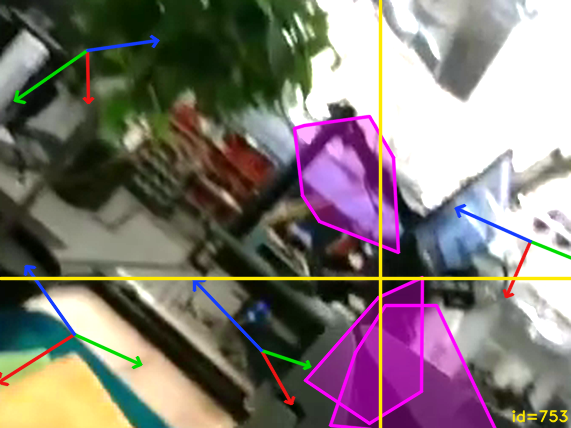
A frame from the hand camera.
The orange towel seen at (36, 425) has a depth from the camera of 29.7cm.
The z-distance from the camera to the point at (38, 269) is 47.0cm.
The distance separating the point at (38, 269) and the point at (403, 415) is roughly 45.9cm.
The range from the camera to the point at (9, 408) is 29.3cm.
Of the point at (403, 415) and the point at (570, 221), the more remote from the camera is the point at (570, 221).
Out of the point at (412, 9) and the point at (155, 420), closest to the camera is the point at (155, 420).
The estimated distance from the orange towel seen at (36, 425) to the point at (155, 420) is 15.5cm.
